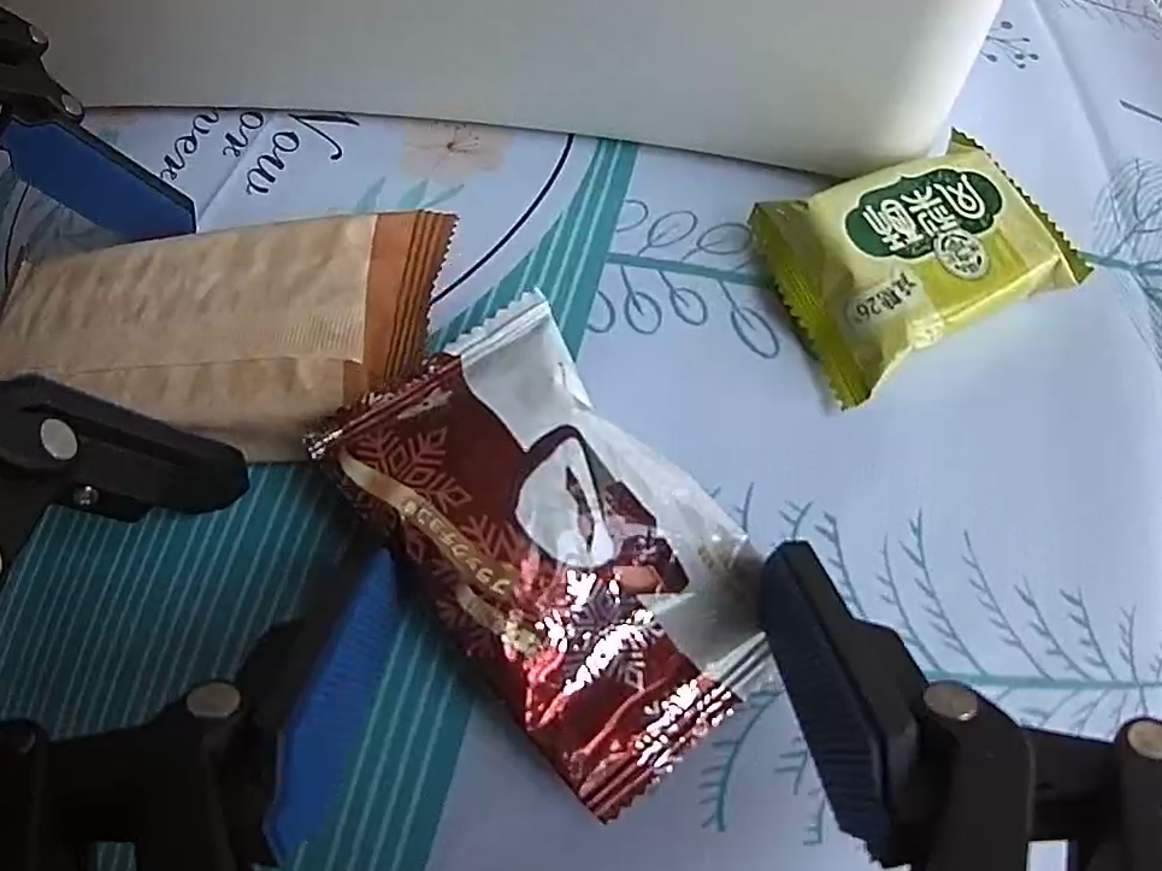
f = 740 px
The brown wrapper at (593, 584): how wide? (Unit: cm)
Approx. 4.5 cm

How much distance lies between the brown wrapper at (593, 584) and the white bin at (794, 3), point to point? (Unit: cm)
Approx. 11.3 cm

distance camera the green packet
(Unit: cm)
Approx. 13.8 cm

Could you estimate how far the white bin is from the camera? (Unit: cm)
Approx. 12.7 cm

